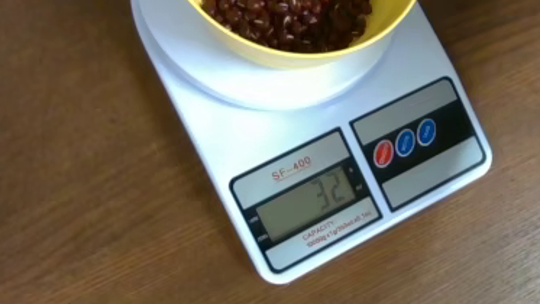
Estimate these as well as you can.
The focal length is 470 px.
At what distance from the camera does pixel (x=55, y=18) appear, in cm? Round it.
28 cm.
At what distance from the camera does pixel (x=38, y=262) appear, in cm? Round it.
26 cm.
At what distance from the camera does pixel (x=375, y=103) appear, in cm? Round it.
26 cm.
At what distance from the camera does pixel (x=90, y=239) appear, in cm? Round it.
26 cm.
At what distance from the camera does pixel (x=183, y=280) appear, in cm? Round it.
26 cm.
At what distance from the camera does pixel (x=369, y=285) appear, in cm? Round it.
26 cm.
